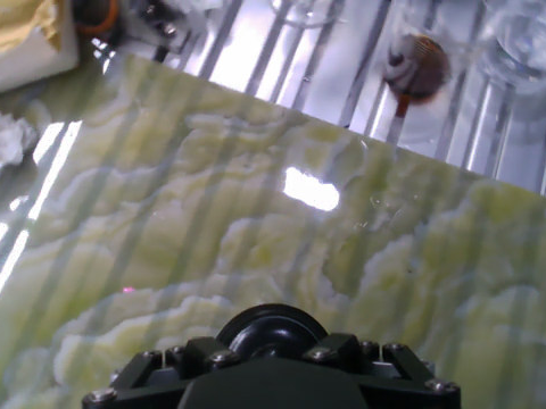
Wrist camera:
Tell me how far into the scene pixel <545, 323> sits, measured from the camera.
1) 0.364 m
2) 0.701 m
1)
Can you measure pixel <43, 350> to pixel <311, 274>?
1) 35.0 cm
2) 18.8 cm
2)
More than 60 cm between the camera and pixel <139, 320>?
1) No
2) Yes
1)
